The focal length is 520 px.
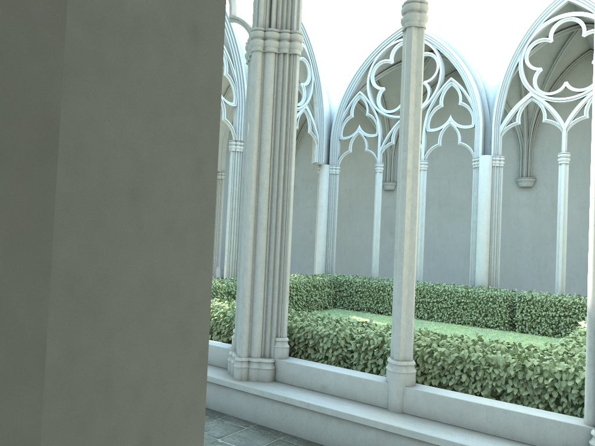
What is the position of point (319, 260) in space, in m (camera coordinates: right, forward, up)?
(0.63, 14.91, -1.08)

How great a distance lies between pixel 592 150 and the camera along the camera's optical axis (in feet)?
12.6

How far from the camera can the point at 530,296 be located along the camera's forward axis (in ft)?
35.6

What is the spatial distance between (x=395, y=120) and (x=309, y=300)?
326 inches

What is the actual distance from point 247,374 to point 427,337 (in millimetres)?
1876

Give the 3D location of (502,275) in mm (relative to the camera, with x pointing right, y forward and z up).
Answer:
(6462, 16212, -1654)

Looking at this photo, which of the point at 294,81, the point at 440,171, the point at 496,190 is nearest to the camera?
the point at 294,81

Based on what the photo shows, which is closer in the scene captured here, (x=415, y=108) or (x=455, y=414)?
(x=455, y=414)

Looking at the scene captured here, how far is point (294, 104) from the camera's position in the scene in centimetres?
550

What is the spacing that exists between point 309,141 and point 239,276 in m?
15.7

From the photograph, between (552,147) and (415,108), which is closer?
(415,108)

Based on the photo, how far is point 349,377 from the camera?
486 cm

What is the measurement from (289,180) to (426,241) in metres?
13.1

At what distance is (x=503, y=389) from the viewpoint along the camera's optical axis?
14.6 feet

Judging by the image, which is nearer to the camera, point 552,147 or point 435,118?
point 552,147

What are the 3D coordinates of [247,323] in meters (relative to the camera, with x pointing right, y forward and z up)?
(-0.52, 5.38, -1.05)

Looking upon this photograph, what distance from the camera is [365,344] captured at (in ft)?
17.3

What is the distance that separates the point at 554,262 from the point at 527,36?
22.4 feet

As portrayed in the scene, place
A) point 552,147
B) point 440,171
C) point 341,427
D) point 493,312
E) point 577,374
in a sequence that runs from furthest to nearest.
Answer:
point 440,171
point 552,147
point 493,312
point 341,427
point 577,374

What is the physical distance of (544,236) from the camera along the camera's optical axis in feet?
51.1

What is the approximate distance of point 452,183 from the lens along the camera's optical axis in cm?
1731

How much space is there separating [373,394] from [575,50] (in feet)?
45.9

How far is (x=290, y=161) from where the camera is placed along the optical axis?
18.0 feet
